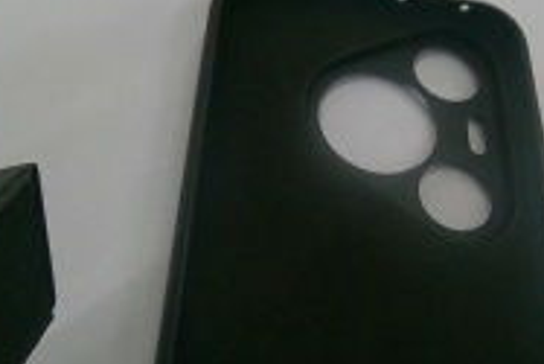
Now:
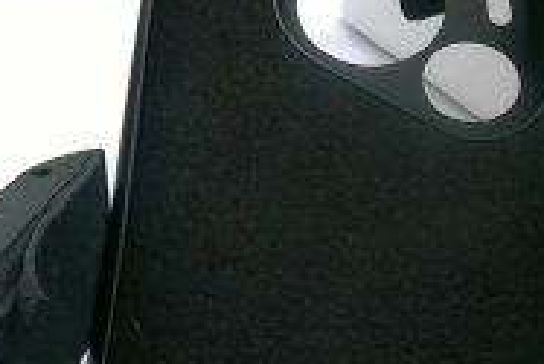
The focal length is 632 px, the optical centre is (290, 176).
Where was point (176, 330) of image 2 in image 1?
moved
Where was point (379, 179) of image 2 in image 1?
moved
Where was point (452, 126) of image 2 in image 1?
on the gripper
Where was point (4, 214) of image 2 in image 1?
on the gripper
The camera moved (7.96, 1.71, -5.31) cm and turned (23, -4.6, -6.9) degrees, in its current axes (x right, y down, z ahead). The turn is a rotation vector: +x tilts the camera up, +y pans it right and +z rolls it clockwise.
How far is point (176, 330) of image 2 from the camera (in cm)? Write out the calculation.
Same point in image 1: it moved, so can't triangulate
Depth ≈ 8.2 cm
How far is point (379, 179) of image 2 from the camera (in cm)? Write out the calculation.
Same point in image 1: it moved, so can't triangulate
Depth ≈ 9.4 cm
